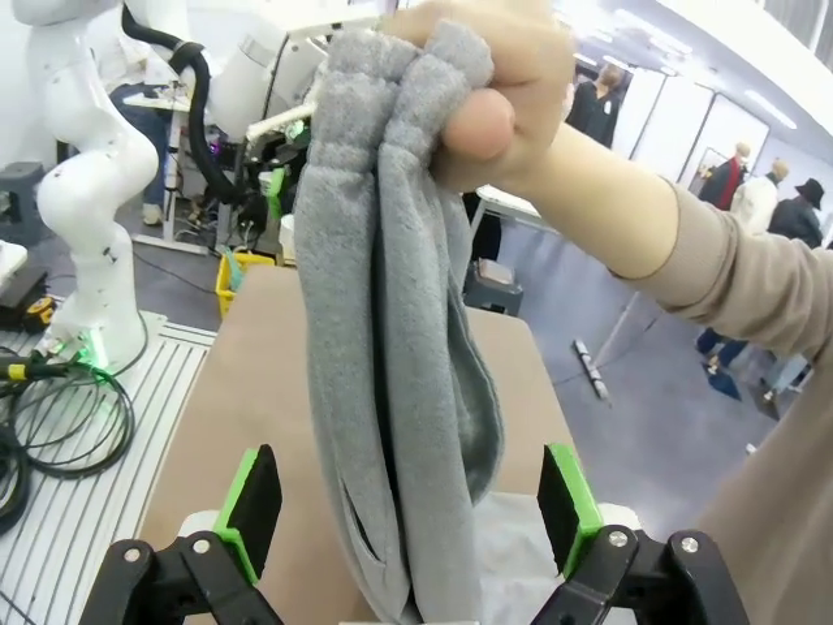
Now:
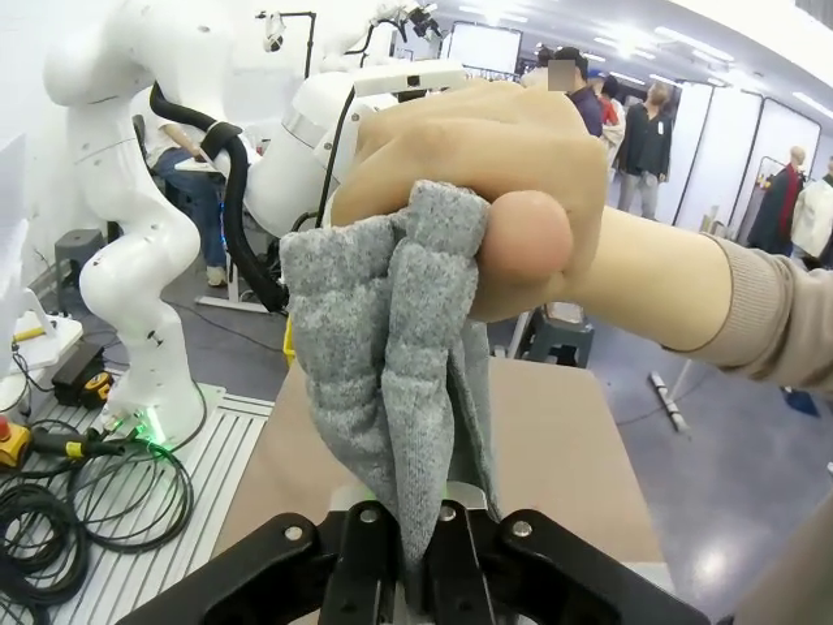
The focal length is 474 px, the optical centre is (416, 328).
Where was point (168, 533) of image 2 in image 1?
[109, 458]
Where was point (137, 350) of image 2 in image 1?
[87, 270]
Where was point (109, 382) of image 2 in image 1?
[52, 306]
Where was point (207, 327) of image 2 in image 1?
[141, 265]
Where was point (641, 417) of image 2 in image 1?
[563, 381]
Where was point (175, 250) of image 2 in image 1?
[132, 166]
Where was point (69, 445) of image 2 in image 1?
[12, 368]
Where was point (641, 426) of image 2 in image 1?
[563, 389]
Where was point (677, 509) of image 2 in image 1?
[596, 471]
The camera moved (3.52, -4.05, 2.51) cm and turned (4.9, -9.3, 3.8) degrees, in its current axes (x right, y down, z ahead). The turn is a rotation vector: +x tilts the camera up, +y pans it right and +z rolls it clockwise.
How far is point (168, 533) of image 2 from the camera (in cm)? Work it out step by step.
Same point in image 1: (109, 458)
Lens distortion: too large to triangulate
Estimated depth: about 62.6 cm
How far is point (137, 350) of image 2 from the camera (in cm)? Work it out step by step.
Same point in image 1: (87, 270)
Lens distortion: too large to triangulate
Estimated depth: about 67.4 cm
